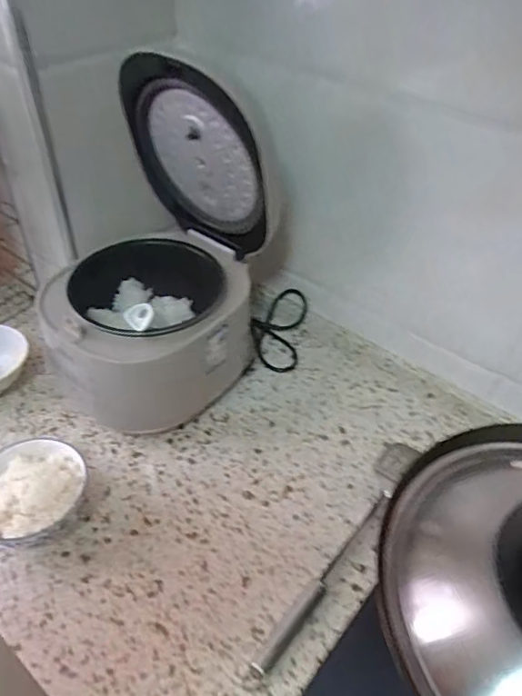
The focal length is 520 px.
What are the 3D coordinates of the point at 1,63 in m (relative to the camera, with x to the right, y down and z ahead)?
(-0.308, -0.338, 0.622)

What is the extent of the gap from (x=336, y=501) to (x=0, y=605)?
1.294 feet

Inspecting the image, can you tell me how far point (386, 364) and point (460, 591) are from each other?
1.252 ft

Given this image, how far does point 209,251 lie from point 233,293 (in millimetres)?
106

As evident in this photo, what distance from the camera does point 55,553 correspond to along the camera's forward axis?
59.9cm

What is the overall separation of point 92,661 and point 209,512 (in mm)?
195

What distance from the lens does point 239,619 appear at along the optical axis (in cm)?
56.0

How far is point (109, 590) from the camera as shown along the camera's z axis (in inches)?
22.63

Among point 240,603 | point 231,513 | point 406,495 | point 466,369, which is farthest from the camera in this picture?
point 466,369

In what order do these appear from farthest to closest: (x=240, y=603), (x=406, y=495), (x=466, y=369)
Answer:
(x=466, y=369) > (x=240, y=603) > (x=406, y=495)

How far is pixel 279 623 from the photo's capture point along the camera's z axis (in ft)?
1.83

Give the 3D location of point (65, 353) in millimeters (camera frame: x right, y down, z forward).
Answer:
(-242, 7, 648)

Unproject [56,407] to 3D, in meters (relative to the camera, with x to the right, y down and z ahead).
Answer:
(-0.294, 0.086, 0.755)

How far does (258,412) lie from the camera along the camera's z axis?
765 mm

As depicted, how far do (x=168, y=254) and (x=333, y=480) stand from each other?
398 millimetres

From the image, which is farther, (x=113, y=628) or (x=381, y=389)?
(x=381, y=389)

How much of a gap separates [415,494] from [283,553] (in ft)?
0.61

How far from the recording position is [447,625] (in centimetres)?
48.5

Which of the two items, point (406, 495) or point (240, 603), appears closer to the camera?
point (406, 495)

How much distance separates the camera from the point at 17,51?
598 millimetres

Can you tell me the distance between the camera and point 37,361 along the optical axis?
0.82 metres

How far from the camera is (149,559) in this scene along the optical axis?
0.60 metres

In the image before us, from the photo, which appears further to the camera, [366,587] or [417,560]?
[366,587]
